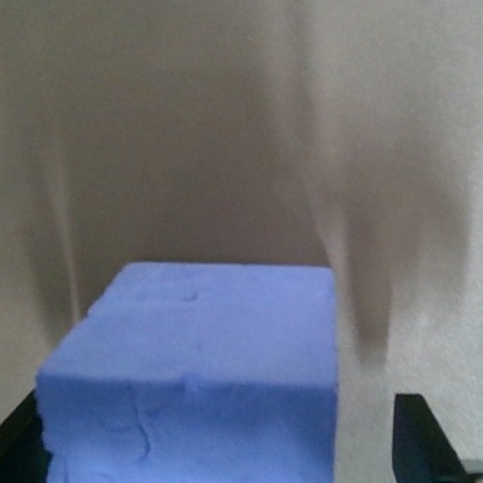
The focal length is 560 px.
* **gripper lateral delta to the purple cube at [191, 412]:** 0.4 cm to the left
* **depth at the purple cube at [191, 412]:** 10.8 cm
